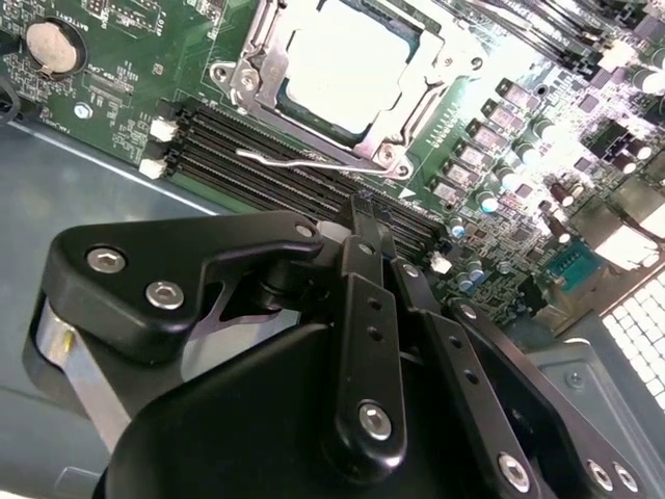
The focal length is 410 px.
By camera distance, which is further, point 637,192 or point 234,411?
point 637,192

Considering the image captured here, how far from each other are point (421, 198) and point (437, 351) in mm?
133

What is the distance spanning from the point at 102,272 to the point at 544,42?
17.9 centimetres

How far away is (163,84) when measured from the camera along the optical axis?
183mm

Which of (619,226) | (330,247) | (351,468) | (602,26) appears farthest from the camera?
(619,226)

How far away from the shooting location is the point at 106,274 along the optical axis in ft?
0.229

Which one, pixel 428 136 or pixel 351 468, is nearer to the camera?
pixel 351 468

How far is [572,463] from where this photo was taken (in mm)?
78

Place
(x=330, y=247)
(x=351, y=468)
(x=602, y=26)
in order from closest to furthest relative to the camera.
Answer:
(x=351, y=468) < (x=330, y=247) < (x=602, y=26)

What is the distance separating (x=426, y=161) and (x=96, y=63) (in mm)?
155

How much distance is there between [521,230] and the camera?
216 mm

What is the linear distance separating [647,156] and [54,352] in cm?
22.4

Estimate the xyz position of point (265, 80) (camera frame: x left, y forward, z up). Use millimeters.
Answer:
(28, 173, 70)

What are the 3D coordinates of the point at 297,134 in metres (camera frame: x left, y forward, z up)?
(0.015, 0.191, 0.052)

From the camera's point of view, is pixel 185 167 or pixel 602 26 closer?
pixel 602 26

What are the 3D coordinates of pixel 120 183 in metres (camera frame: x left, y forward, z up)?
(0.101, 0.196, 0.031)

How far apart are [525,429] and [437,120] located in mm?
136

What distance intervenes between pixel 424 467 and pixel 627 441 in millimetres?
140

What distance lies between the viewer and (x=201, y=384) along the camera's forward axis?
0.064 metres

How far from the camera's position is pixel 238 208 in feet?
0.707

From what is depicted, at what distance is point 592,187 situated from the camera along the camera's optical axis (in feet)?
0.658

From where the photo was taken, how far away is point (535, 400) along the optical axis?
0.092 m

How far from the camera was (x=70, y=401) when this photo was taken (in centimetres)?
7.9
